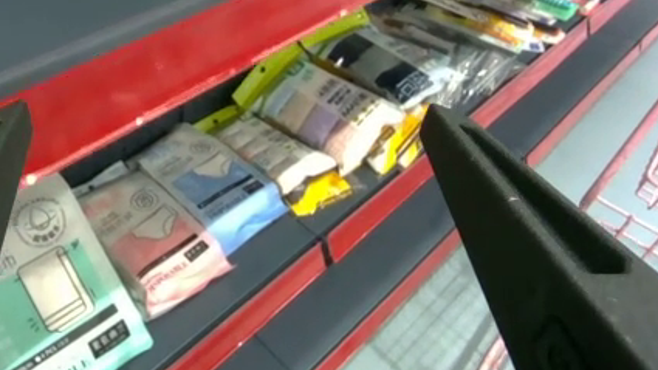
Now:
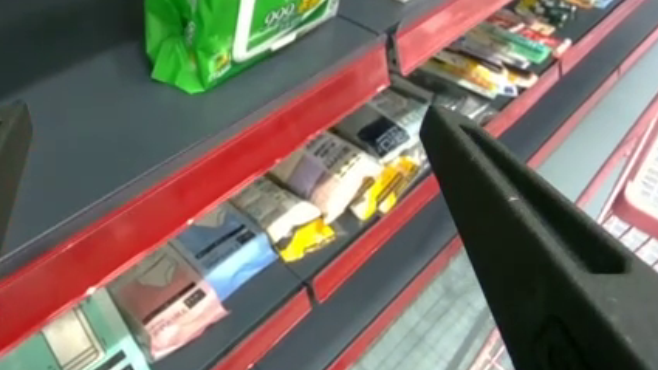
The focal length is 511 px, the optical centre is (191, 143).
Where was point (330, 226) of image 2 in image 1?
[346, 179]
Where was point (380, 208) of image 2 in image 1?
[400, 161]
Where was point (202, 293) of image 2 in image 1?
[204, 245]
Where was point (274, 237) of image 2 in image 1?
[285, 188]
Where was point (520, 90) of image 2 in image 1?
[547, 47]
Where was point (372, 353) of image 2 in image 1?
[385, 332]
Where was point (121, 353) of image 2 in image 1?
[112, 307]
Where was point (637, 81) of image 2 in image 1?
[657, 59]
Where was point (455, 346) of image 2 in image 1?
[475, 324]
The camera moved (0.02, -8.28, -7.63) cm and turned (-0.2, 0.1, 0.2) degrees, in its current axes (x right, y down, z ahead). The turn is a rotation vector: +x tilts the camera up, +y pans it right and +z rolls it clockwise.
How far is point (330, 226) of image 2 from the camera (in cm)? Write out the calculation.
Match in image 1: (346, 179)
Lens distortion: small
Without the rotation = (346, 179) rotated by (0.2, -0.1, -0.2) degrees = (345, 177)
Shift in y = 177 - 226 = -49 px
Pixels from centre = 177 - 143 = 34 px
Depth = (focal length * move down - pixels from centre * move ahead) / shift = (511 * (-8.28) - 34 * (-7.63)) / (-49) = (-4231.08 - (-259.42)) / (-49) = -3971.66 / (-49) = 81.1 cm
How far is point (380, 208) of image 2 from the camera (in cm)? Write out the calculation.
Match in image 1: (400, 161)
Lens distortion: small
Without the rotation = (400, 161) rotated by (0.2, -0.1, -0.2) degrees = (399, 158)
Shift in y = 158 - 208 = -50 px
Pixels from centre = 158 - 143 = 15 px
Depth = (focal length * move down - pixels from centre * move ahead) / shift = (511 * (-8.28) - 15 * (-7.63)) / (-50) = (-4231.08 - (-114.45)) / (-50) = -4116.63 / (-50) = 82.3 cm
